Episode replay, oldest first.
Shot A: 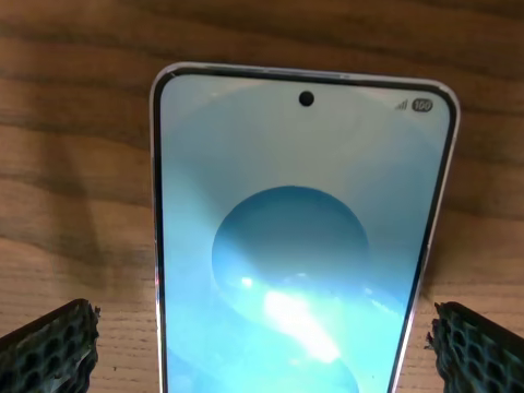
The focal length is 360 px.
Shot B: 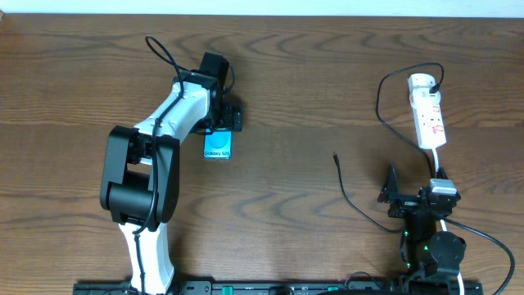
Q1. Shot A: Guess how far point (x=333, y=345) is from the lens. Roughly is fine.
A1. Around 10cm.

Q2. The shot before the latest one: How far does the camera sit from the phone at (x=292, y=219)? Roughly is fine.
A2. Depth: 9cm.

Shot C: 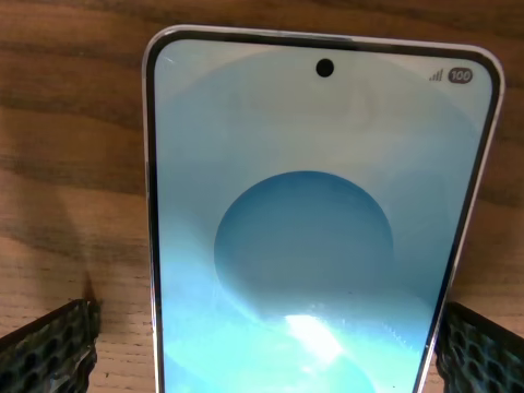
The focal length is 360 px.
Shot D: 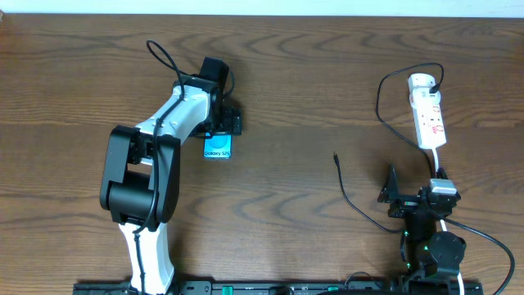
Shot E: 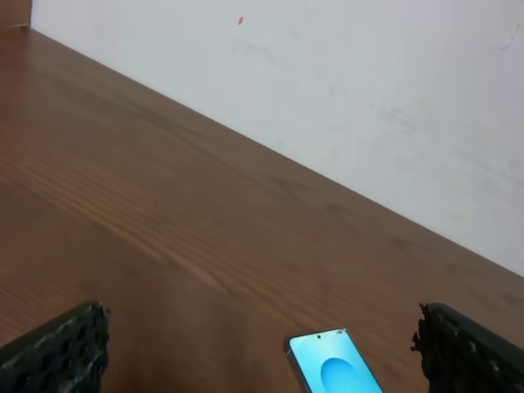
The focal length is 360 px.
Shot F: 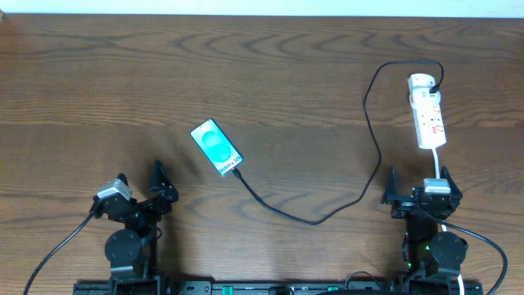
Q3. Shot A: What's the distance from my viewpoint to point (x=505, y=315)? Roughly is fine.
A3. Maybe 11cm.

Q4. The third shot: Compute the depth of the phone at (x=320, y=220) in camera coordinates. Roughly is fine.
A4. Maybe 8cm.

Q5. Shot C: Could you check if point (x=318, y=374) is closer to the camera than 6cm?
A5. No.

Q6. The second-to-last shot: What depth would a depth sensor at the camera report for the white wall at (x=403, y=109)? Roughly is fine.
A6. Around 56cm.

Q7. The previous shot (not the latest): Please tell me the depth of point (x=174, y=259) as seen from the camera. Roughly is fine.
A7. Estimated at 33cm.

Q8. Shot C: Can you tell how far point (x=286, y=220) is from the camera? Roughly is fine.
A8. I'd say 8cm.

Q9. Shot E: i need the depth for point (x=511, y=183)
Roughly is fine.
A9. About 57cm.

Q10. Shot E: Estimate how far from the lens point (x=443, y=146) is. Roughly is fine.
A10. Looks like 57cm.

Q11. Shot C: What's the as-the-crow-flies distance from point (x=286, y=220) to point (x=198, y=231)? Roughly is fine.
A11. ~2cm

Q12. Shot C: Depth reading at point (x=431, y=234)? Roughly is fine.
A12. It's 8cm away.

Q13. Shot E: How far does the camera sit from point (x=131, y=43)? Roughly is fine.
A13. It's 60cm away.

